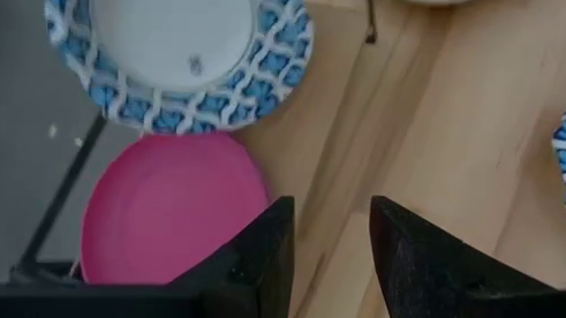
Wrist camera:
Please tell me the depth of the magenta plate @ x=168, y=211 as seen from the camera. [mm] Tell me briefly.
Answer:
The distance from the camera to the magenta plate @ x=168, y=211 is 375 mm.
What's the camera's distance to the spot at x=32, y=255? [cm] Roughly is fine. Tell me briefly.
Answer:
The distance from the camera to the spot at x=32, y=255 is 157 cm.
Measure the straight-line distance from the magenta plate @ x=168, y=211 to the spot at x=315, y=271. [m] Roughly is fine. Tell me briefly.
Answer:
The distance from the magenta plate @ x=168, y=211 to the spot at x=315, y=271 is 0.16 m.
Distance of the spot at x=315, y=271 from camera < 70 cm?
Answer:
yes
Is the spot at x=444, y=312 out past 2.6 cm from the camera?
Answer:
yes
